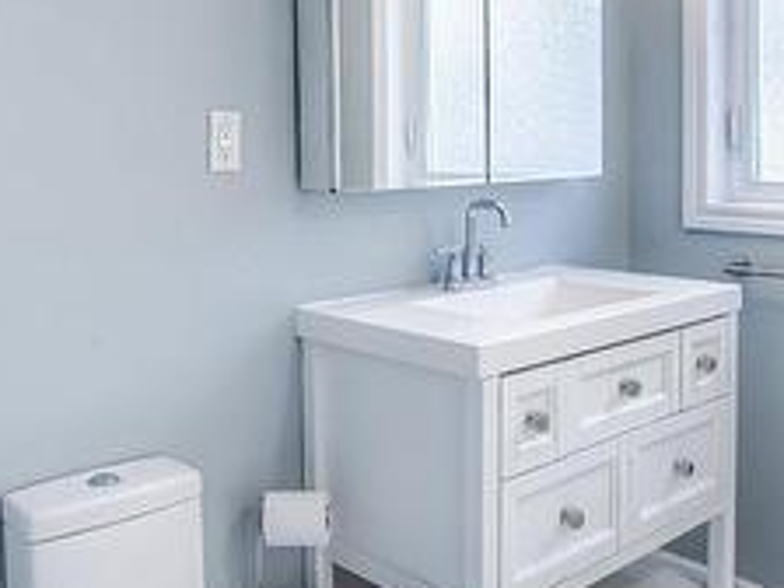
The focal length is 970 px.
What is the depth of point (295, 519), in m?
1.74
